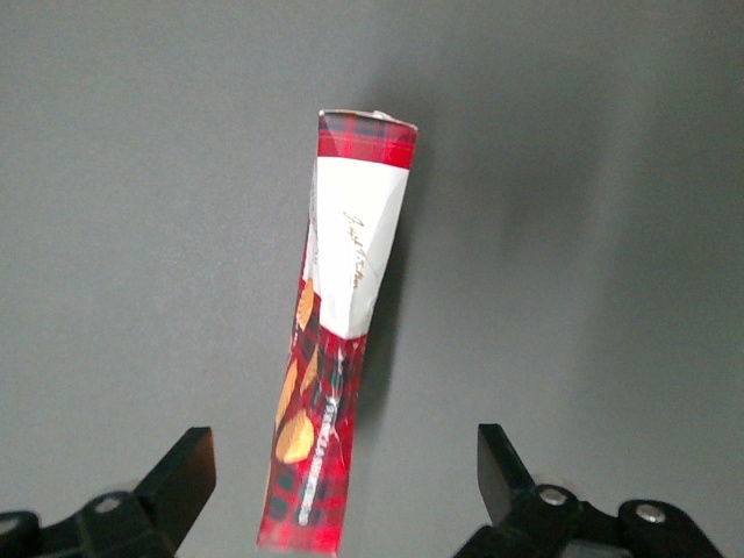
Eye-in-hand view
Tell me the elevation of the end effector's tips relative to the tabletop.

14.3 cm

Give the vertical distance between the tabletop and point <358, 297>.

11.2 cm

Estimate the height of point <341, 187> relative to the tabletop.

10.8 cm

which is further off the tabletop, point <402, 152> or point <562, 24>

point <402, 152>

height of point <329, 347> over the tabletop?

10.8 cm

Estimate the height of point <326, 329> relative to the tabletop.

10.5 cm

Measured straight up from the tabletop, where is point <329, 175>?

10.6 cm

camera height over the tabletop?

29.1 cm

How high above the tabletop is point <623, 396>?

0.0 cm

